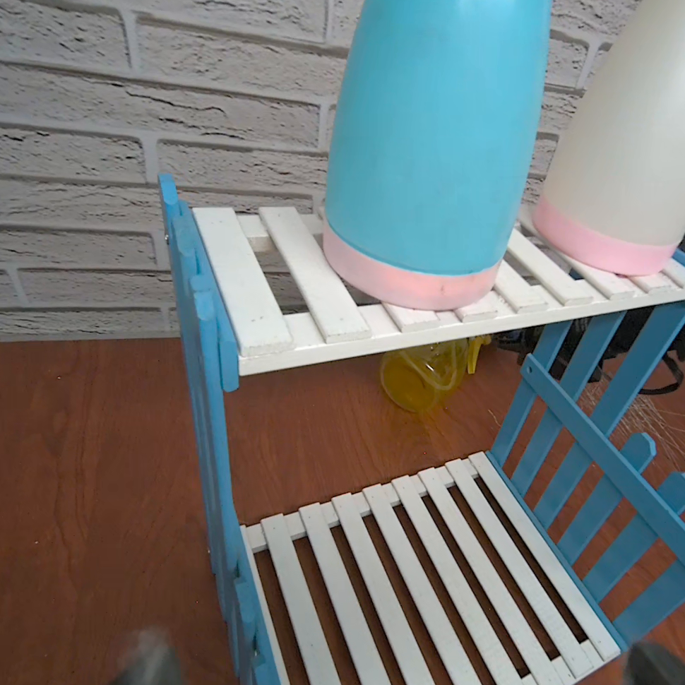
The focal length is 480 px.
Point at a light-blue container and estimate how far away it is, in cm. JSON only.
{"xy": [443, 82], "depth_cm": 15.0}
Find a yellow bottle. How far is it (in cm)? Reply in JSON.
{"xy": [425, 373], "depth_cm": 53.0}
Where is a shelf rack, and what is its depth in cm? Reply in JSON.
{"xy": [241, 337], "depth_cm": 16.6}
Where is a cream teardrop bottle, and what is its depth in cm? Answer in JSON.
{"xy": [641, 143], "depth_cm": 22.9}
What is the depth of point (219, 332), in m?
0.16
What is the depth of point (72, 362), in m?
0.51
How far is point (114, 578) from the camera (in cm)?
37.2
